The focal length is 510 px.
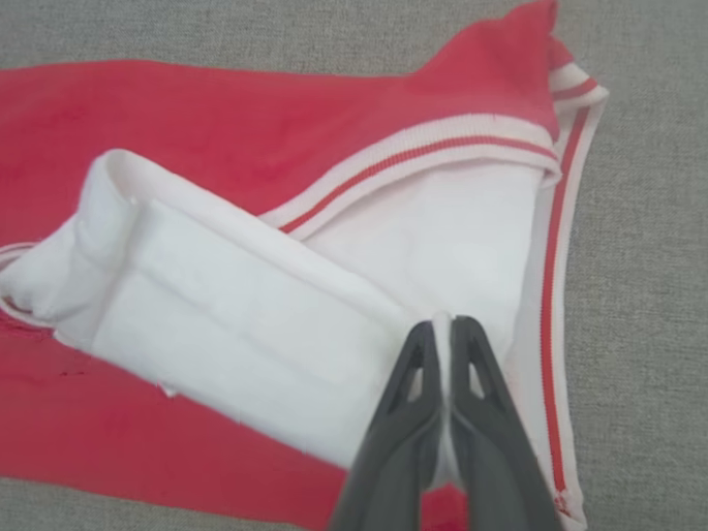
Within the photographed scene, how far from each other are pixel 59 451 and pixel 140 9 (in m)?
0.17

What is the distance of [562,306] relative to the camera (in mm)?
150

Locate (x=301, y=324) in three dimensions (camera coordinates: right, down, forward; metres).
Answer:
(-0.010, 0.012, 0.108)

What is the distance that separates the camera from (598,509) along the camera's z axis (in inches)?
5.43

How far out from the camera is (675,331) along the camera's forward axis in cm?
14.1

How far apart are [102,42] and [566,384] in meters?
0.21

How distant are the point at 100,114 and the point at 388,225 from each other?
0.13 meters

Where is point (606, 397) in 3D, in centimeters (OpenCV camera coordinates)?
(7.4, 3.9, 14.2)

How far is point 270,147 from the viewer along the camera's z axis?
18.0cm

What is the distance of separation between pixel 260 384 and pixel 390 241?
47 millimetres

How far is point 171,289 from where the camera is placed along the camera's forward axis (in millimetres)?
111

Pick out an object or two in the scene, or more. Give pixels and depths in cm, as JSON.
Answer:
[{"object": "white sleeve panel", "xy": [242, 309], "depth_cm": 10.9}]

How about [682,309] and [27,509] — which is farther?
[27,509]

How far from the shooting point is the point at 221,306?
0.359ft

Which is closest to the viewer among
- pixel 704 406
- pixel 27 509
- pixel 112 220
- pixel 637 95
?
pixel 112 220

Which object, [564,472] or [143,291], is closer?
[143,291]

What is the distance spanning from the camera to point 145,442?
17.3 cm

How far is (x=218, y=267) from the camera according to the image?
11.0 centimetres
